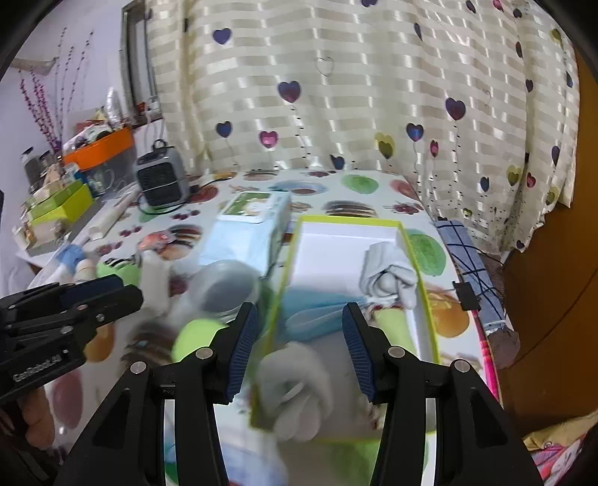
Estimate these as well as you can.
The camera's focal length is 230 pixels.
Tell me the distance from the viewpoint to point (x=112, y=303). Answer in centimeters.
around 10.6 cm

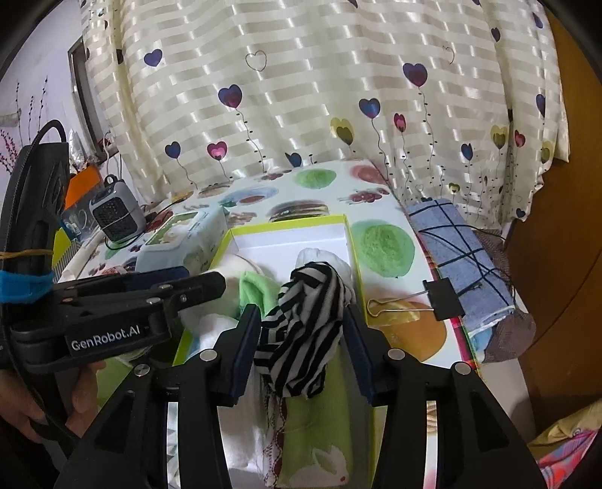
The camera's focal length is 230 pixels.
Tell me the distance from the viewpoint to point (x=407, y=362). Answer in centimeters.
around 7.1 cm

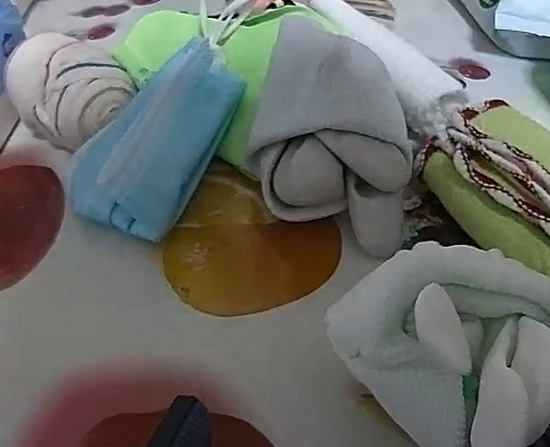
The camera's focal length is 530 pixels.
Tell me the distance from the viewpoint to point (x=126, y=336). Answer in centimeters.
around 16.7 cm

